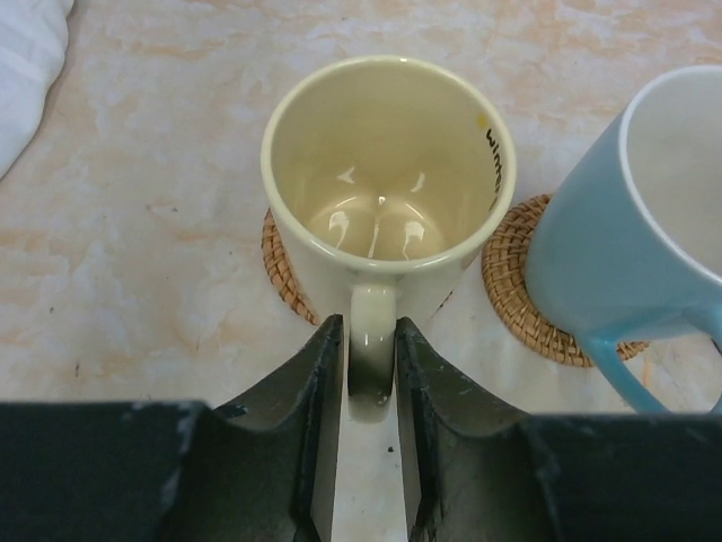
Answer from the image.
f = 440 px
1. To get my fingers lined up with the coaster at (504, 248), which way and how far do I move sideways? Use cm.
7.1 cm right
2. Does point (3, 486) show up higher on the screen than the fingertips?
No
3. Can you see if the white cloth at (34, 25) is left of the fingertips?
Yes
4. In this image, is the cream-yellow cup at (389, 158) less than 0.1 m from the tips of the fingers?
Yes
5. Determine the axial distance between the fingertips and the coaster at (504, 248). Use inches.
Around 3.1 in
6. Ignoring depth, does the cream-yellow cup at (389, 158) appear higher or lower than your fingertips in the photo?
Higher
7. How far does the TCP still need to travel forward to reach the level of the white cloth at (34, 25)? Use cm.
Around 18.8 cm
